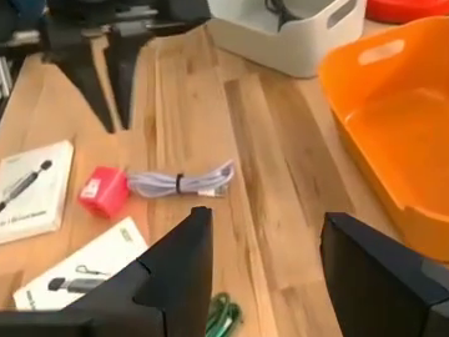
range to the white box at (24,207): 41.2 cm
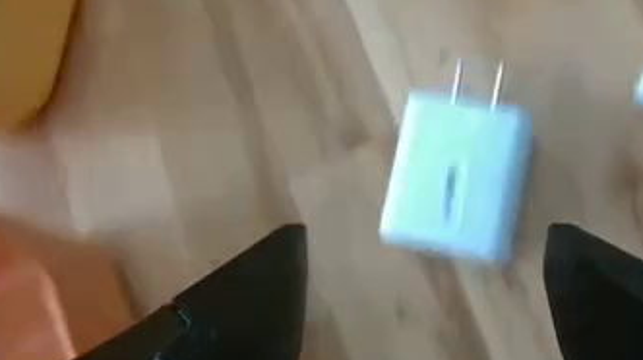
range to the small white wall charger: 19.0 cm
